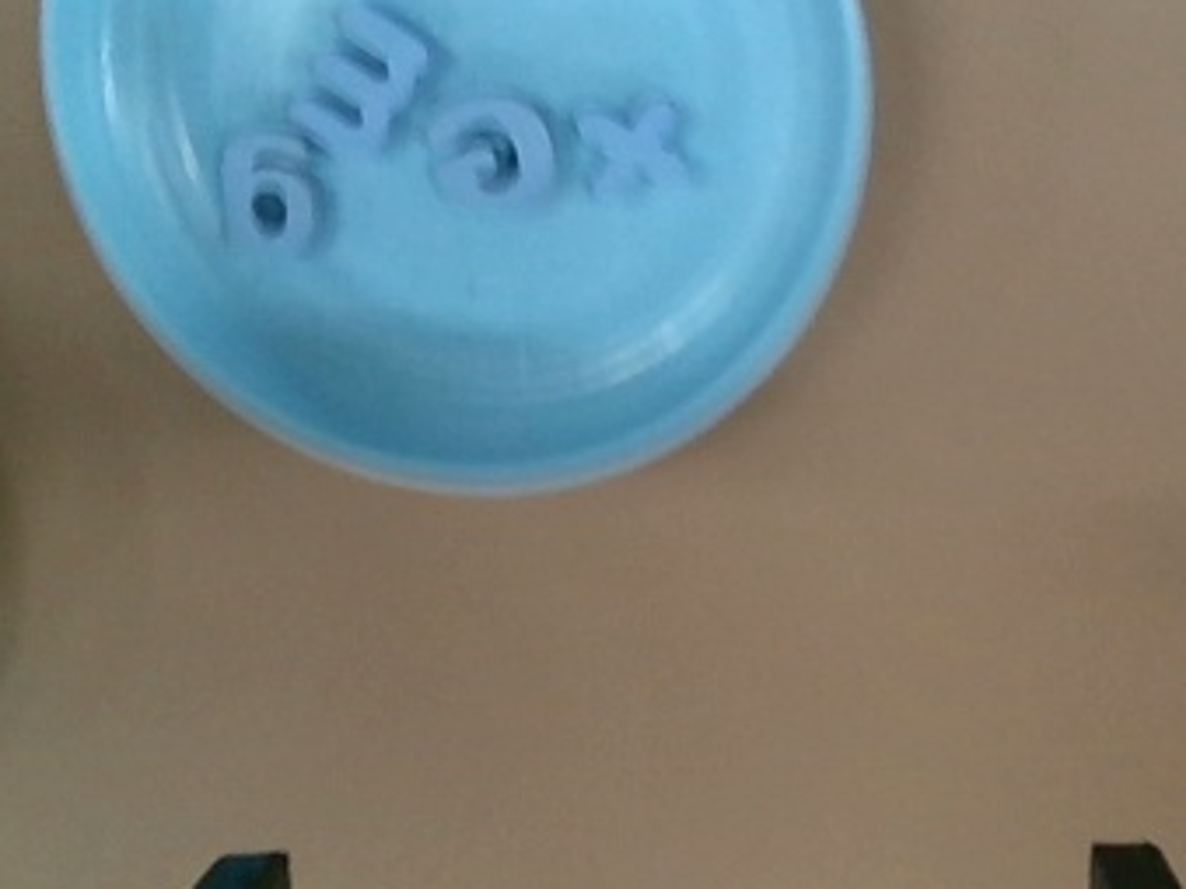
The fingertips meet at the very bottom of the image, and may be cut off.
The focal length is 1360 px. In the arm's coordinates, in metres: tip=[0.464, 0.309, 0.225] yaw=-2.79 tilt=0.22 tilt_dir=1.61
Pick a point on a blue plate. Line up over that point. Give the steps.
Blue plate: pixel (460, 40)
Spot straight below the gripper: (784, 348)
Gap right in the picture ~ -0.079 m
Gap up in the picture ~ 0.082 m
Picture right, in the arm's axes = (cos(yaw), sin(yaw)) = (cos(-2.79), sin(-2.79)) = (-0.939, -0.344)
Picture up, in the arm's axes = (-sin(yaw), cos(yaw)) = (0.344, -0.939)
Move = gap right * picture right + gap up * picture up = -0.079 * (-0.939, -0.344) + 0.082 * (0.344, -0.939) = (0.102, -0.050) m
Target = tip + move = (0.464, 0.309) + (0.102, -0.050) = (0.566, 0.259) m
Distance to move = sqrt(0.102**2 + (-0.050)**2) = 0.114 m
Lined up before moving (within 0.02 m)? 0.114 >= 0.02, so no
